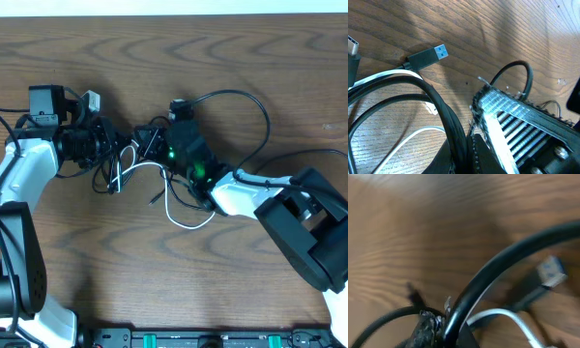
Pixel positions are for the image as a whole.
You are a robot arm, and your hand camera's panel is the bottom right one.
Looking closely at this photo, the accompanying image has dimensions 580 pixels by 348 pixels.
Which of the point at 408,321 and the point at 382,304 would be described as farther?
the point at 382,304

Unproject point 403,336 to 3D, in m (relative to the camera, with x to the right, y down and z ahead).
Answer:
(-0.063, 0.078, 0.260)

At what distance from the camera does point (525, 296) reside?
15.4 cm

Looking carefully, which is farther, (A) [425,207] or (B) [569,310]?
(A) [425,207]

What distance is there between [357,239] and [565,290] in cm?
41.8

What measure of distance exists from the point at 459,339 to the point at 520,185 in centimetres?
12.6

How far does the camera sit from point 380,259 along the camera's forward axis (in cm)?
34.7

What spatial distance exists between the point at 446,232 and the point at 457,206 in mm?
27

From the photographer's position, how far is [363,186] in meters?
0.49

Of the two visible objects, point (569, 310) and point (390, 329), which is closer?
point (569, 310)

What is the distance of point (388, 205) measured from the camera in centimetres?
35.8

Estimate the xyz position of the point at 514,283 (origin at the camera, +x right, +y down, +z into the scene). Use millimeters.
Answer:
(31, 14, 162)

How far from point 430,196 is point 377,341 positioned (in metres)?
0.19

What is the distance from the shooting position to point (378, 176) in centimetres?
42.5

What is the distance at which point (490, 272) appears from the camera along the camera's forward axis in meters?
0.09

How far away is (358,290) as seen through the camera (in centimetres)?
40.0

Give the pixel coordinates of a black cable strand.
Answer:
[501, 271]

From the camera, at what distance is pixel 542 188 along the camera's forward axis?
156 mm
